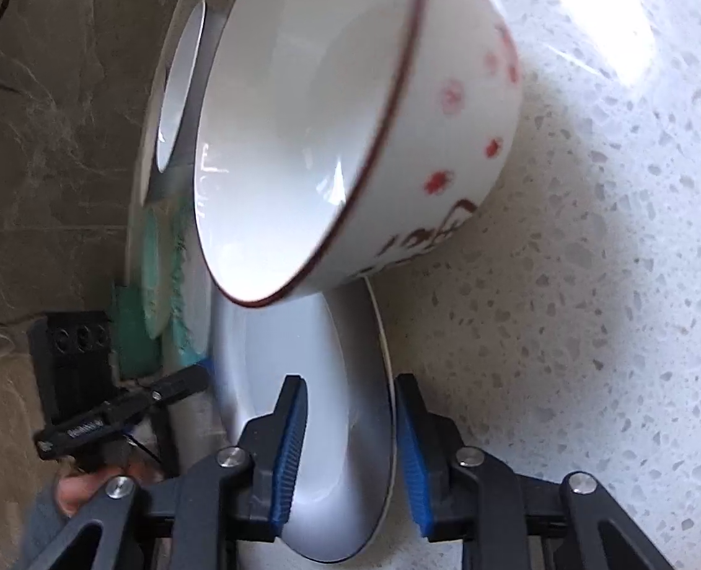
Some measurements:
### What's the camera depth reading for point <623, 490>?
about 0.059 metres

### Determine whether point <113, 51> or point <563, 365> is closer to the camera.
point <563, 365>

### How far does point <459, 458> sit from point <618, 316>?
about 0.046 metres

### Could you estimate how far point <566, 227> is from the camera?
about 0.074 metres

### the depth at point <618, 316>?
about 0.065 metres

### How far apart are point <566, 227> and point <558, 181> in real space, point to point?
about 0.011 metres

